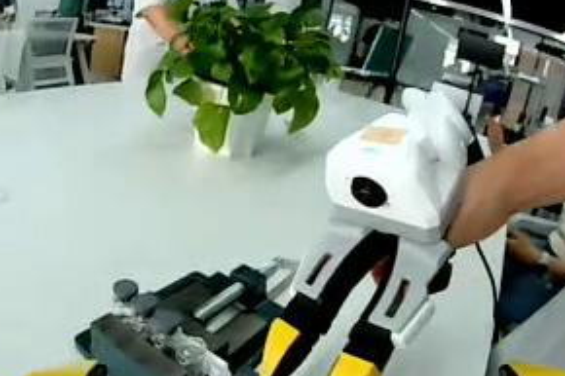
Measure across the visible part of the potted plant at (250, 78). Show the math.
Physical size ≈ 29.3 cm
Edge pixels: (156, 70), (317, 84)
Size in the image = sqrt((317 - 156)^2 + (84 - 70)^2) = 162 px
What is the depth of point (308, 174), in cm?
74.5
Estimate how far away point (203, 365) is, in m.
0.242
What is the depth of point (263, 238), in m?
0.495
